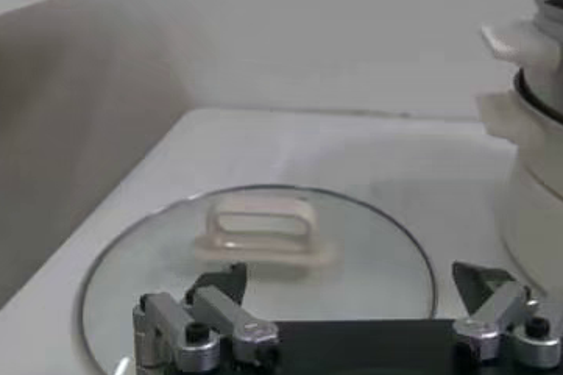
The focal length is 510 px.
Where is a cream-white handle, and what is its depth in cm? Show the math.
Position in the image: (518, 44)
Edge pixels: (486, 41), (559, 47)
Span in the image = √((559 − 486)² + (47 − 41)²) = 73 px
Physical span ≈ 5.0 cm
Depth = focal length × physical span / span in the image = 510 × 5.0 / 73 = 34.9 cm
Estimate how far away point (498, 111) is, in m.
0.411
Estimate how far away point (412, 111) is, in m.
0.748
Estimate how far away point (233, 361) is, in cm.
16.0
